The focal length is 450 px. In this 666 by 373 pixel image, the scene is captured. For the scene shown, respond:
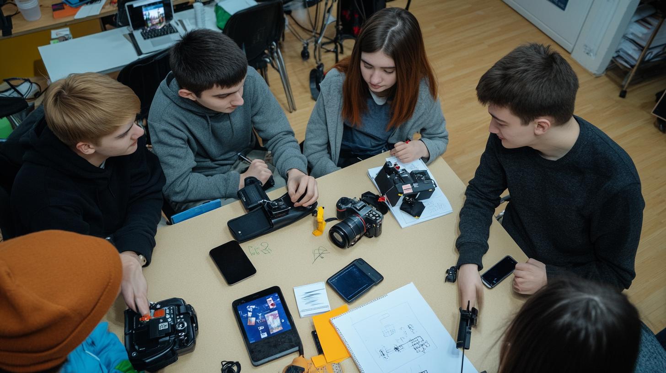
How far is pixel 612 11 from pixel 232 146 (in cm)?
284

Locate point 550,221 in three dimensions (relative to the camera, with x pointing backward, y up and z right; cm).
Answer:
(-154, -12, 75)

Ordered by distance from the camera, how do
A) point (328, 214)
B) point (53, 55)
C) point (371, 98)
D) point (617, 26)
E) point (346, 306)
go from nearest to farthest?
point (346, 306), point (328, 214), point (371, 98), point (53, 55), point (617, 26)

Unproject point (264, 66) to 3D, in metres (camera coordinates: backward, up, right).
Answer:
(-2.94, 0.79, -0.45)

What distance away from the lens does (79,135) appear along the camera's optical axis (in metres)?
1.37

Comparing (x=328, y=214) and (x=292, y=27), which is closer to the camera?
(x=328, y=214)

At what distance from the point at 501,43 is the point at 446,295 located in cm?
303

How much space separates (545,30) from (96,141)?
12.1ft

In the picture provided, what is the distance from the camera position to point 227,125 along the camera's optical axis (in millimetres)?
1874

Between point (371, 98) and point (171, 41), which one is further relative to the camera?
point (171, 41)

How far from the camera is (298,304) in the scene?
4.37ft

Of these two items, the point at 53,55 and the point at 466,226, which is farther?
the point at 53,55

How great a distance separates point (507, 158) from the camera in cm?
153

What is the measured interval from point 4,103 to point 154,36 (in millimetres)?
893

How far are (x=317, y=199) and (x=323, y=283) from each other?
1.16 ft

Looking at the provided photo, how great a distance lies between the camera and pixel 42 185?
1.36 meters

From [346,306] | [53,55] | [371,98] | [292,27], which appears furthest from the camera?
[292,27]

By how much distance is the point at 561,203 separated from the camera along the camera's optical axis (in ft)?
4.75

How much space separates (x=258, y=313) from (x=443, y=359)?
535mm

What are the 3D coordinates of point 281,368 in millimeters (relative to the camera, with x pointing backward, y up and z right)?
(-1211, -495, -140)

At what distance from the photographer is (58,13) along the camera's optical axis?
9.35 feet

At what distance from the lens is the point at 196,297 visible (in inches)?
53.6

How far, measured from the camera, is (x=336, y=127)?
6.27ft
